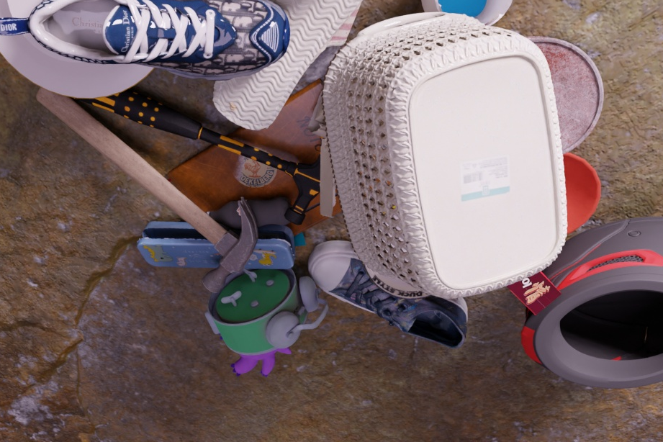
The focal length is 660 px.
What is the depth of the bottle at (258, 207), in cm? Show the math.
Edges: (209, 213), (289, 206)
Real size across the view ≈ 10.1 cm
Size in the image = √((289 - 209)² + (213 - 206)²) = 80 px
Depth = focal length · real size / size in the image = 660 · 10.1 / 80 = 83.3 cm
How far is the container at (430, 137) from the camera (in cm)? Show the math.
Edges: (444, 12), (444, 298)
Real size across the view ≈ 24.9 cm
Size in the image = 298 - 12 = 286 px
Depth = focal length · real size / size in the image = 660 · 24.9 / 286 = 57.5 cm
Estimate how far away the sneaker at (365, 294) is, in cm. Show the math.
Edges: (311, 252), (466, 331)
Real size across the view ≈ 23.0 cm
Size in the image = √((466 - 311)² + (331 - 252)²) = 174 px
Depth = focal length · real size / size in the image = 660 · 23.0 / 174 = 87.2 cm
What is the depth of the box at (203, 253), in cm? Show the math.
Edges: (137, 243), (294, 248)
Real size across the view ≈ 20.6 cm
Size in the image = √((294 - 137)² + (248 - 243)²) = 157 px
Depth = focal length · real size / size in the image = 660 · 20.6 / 157 = 86.6 cm
